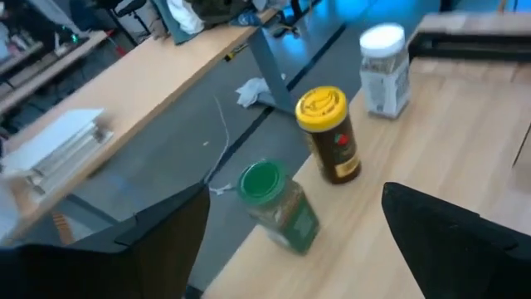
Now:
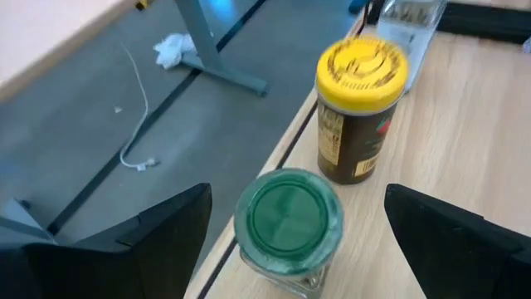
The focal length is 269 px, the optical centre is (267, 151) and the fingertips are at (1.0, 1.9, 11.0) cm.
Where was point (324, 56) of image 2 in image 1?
[300, 101]
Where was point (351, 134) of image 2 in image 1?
[321, 146]
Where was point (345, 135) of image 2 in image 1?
[318, 147]
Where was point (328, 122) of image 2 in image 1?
[307, 138]
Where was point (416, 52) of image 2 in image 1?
[389, 90]
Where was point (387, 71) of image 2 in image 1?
[331, 105]
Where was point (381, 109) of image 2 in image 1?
[331, 127]
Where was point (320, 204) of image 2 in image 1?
[279, 176]
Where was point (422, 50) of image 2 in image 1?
[393, 88]
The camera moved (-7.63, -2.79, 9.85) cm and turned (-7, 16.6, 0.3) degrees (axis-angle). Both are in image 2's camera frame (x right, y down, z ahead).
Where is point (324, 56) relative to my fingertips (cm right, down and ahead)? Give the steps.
In image 1: (300, 101)
Lens distortion: small
Corrected for the turn = (300, 101) rotated by (7, -16.6, -0.3) degrees = (221, 65)
Shift in x = 221 - 324 = -103 px
Pixels from centre = 221 - 267 = -46 px
Depth = (focal length * move right - pixels from centre * move ahead) / shift = (269 * (-7.63) - (-46) * 9.85) / (-103) = (-2052.47 - (-453.1)) / (-103) = -1599.37 / (-103) = 15.5 cm
Right of the camera = (x - centre x) * depth / focal length = (324 - 267) * 15.5 / 269 = 3.3 cm
Down from the camera = (y - centre y) * depth / focal length = (56 - 151) * 15.5 / 269 = -5.5 cm
From the fingertips = (right, down, depth) - fingertips = (3.3, -5.5, 15.5) - (1.0, 1.9, 11.0) = (2.3, -7.4, 4.5) cm
Would the fingertips close on that exact spot? no
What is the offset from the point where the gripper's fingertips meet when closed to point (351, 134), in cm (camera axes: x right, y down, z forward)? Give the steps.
In image 1: (321, 146)
Lens distortion: small
Corrected for the turn = (321, 146) rotated by (7, -16.6, -0.3) degrees = (242, 113)
Shift in x = 242 - 351 = -109 px
Pixels from centre = 242 - 267 = -25 px
Depth = (focal length * move right - pixels from centre * move ahead) / shift = (269 * (-7.63) - (-25) * 9.85) / (-109) = (-2052.47 - (-246.25)) / (-109) = -1806.22 / (-109) = 16.6 cm
Right of the camera = (x - centre x) * depth / focal length = (351 - 267) * 16.6 / 269 = 5.2 cm
Down from the camera = (y - centre y) * depth / focal length = (134 - 151) * 16.6 / 269 = -1.0 cm
From the fingertips = (right, down, depth) - fingertips = (5.2, -1.0, 16.6) - (1.0, 1.9, 11.0) = (4.2, -2.9, 5.6) cm
Would the fingertips close on that exact spot? no
